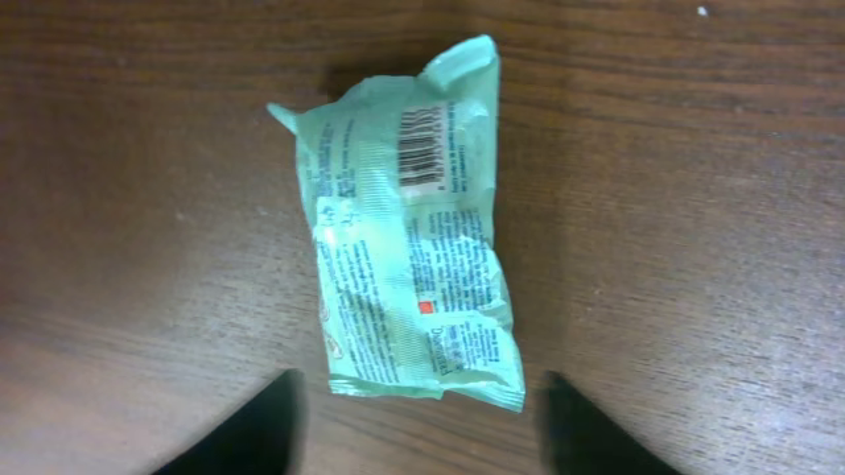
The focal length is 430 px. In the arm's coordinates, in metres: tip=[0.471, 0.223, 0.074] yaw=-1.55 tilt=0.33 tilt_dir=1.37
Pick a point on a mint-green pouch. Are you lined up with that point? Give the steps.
Mint-green pouch: at (394, 144)
Spot straight below the gripper: (485, 257)
Offset right in the image ≈ -0.021 m
Offset up in the image ≈ 0.047 m
Image right, in the arm's axes = (cos(yaw), sin(yaw)) = (cos(-1.55), sin(-1.55)) = (0.021, -1.000)
Image up, in the arm's axes = (-sin(yaw), cos(yaw)) = (1.000, 0.021)
Move = offset right × image right + offset up × image up = -0.021 × (0.021, -1.000) + 0.047 × (1.000, 0.021) = (0.047, 0.022) m
New position = tip + move = (0.471, 0.223) + (0.047, 0.022) = (0.518, 0.245) m
Distance to move = √(0.047² + 0.022²) = 0.052 m
Lined up (within 0.02 m)? 0.052 ≥ 0.02, so no
